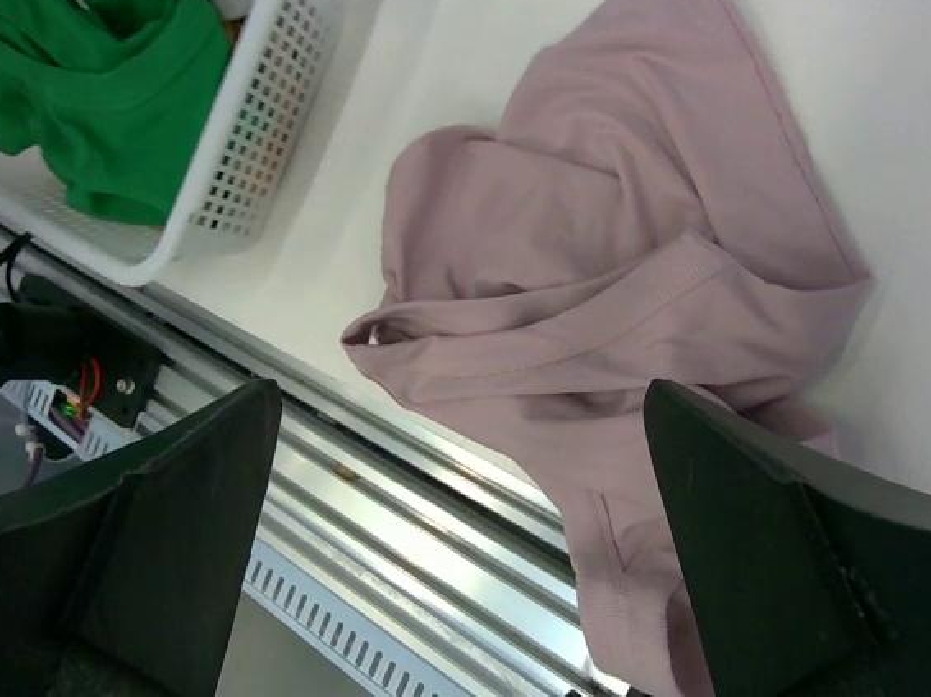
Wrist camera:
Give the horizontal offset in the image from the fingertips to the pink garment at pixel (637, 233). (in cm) 9.6 cm right
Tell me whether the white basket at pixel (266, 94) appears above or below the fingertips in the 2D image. above
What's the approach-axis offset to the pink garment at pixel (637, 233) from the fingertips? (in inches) approximately 7.1 in
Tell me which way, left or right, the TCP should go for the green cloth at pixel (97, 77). left
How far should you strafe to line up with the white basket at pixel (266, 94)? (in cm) 12.6 cm left
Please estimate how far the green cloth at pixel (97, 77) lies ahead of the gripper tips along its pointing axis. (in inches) approximately 10.9 in
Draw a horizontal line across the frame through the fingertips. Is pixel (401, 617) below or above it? below
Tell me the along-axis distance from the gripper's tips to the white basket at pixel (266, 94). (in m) approximately 0.289 m
